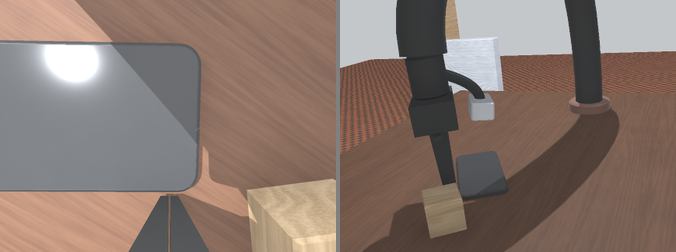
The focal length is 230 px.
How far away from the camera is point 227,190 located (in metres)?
0.118

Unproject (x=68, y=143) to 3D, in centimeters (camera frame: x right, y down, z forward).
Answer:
(-4.6, 0.8, 10.5)

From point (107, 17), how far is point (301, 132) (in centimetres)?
11.0

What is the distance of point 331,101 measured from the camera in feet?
0.373

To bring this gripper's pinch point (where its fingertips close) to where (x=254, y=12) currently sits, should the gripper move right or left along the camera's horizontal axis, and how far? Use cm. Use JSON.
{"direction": "right", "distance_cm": 4.0}

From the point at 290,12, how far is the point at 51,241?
0.543 feet

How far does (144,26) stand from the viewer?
108mm

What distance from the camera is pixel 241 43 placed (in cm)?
11.0

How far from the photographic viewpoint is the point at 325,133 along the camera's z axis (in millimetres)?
116

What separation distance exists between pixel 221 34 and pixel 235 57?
0.013 m

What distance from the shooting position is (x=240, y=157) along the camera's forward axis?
116mm

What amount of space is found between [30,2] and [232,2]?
0.310ft

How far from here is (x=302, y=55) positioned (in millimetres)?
111

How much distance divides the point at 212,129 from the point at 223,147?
11mm

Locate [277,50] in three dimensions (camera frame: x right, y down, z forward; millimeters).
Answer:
(53, -37, 110)

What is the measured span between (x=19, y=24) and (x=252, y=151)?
0.128 m

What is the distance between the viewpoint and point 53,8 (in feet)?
0.349

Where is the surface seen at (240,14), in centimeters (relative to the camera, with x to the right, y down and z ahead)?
(3.4, -5.3, 10.8)

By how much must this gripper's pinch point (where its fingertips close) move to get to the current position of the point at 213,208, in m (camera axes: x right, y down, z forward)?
(0.023, 0.001, 0.005)

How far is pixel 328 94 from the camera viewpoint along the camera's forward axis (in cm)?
11.3

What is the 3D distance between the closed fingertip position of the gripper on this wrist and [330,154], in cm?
8.7
